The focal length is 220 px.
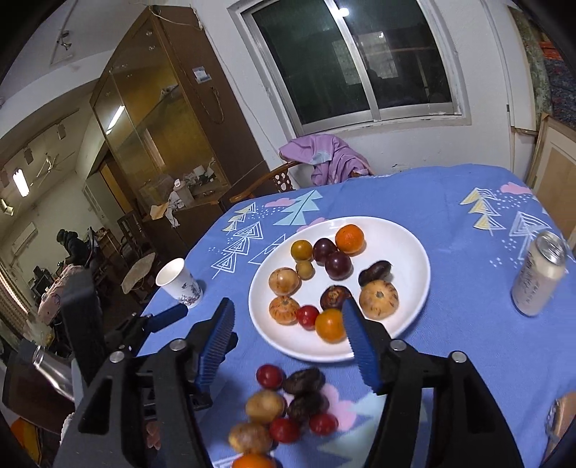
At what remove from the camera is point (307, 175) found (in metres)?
1.430

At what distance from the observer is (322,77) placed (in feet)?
3.615

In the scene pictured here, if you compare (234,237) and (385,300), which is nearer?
(385,300)

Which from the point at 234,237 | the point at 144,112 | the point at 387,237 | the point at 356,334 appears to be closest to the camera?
the point at 356,334

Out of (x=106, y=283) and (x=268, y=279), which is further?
(x=106, y=283)

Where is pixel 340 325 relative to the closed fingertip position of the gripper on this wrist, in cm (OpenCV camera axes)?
(5.5, 5.1, 10.0)

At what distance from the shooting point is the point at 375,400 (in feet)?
0.581

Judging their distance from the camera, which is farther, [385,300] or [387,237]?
[387,237]

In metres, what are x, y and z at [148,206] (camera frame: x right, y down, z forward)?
(-1.326, -0.371, 1.764)

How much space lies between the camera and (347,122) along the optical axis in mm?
1243

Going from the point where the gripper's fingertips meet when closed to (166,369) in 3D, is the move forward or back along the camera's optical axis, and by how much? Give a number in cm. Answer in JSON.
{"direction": "back", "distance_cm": 7.1}

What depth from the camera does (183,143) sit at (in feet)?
3.864

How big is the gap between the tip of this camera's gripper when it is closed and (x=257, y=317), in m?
0.175

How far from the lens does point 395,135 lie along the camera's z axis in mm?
1065

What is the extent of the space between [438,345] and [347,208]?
0.333 m

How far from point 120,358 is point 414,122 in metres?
1.451

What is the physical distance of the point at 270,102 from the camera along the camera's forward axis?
1195mm

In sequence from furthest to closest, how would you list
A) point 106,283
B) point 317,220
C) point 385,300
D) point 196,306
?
point 106,283, point 317,220, point 196,306, point 385,300

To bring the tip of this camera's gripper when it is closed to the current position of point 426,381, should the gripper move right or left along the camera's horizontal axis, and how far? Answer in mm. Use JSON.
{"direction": "right", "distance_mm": 49}

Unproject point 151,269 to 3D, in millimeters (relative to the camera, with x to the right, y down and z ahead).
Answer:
(-1133, 199, 1553)

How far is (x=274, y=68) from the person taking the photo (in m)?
1.121

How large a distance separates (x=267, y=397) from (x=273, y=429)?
3.9 centimetres

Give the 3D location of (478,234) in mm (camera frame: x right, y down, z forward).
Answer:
(313, -19, 267)

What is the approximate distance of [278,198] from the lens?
63.8cm

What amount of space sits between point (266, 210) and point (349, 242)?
32.8 cm

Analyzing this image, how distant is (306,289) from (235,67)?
1.477m

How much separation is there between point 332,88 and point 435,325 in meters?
1.437
